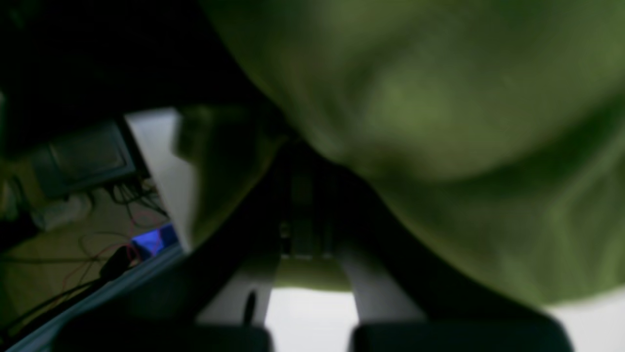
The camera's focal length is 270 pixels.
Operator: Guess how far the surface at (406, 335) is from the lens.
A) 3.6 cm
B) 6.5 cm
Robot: A)
